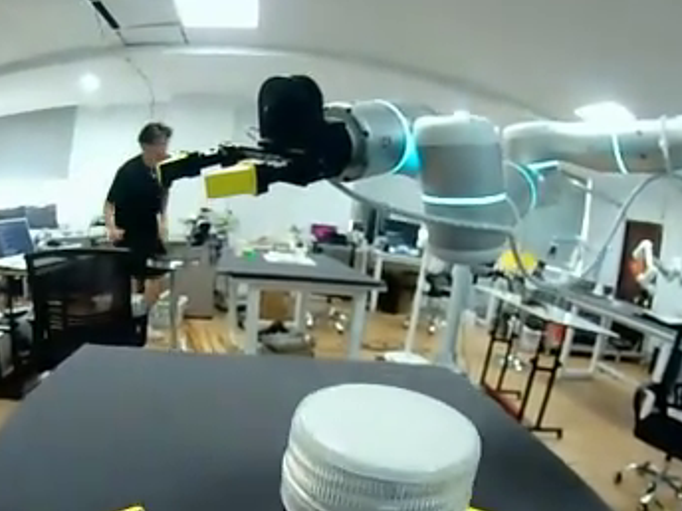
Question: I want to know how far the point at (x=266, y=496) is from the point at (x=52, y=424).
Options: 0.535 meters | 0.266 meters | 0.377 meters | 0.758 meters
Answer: 0.266 meters

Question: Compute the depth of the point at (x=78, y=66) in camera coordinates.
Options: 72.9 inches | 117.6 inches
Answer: 117.6 inches

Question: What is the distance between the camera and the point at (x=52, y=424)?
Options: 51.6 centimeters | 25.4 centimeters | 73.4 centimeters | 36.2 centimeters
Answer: 36.2 centimeters

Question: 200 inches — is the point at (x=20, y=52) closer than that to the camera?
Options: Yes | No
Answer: Yes

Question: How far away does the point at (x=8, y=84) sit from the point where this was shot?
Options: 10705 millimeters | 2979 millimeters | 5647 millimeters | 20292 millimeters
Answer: 2979 millimeters

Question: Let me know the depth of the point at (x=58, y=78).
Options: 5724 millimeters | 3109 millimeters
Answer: 3109 millimeters

